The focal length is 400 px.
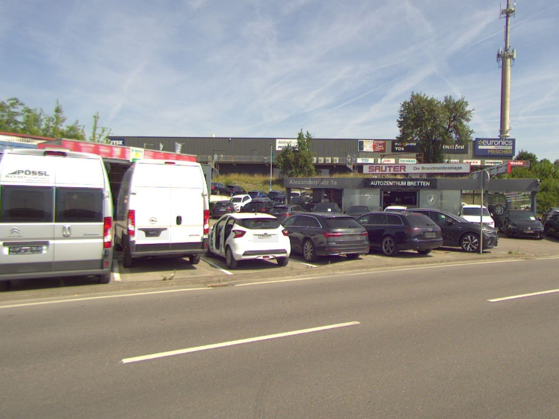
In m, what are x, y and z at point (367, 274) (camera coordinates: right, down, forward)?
(2.09, 1.47, 9.34)

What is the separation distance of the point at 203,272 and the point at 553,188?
54862 millimetres

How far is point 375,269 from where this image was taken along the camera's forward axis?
400 inches

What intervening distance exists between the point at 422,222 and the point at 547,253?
5.56 meters

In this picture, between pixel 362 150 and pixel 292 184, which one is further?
pixel 362 150

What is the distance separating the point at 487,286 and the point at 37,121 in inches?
1857

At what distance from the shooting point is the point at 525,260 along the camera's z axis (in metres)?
11.9

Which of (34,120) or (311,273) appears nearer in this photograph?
(311,273)

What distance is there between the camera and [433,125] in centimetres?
5090

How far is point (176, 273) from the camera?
8.97 metres

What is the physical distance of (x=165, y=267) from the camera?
1049cm

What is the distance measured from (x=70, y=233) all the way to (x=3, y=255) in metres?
1.10

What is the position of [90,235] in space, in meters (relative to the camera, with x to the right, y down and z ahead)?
(-3.71, 0.49, 8.23)

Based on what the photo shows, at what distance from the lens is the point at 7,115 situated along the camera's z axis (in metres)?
41.0

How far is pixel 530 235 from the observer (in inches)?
802

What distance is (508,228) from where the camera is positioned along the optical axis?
68.5 feet

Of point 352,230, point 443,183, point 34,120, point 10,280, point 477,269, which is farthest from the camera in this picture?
point 34,120

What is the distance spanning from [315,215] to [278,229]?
5.13 feet

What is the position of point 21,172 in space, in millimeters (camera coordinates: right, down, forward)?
(-4742, -664, 7795)

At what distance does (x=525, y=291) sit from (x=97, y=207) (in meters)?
8.48

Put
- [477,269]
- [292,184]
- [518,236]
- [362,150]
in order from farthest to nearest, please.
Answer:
[362,150]
[292,184]
[518,236]
[477,269]

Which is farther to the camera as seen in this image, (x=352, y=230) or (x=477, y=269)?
(x=352, y=230)

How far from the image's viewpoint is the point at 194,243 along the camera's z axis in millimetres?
10819
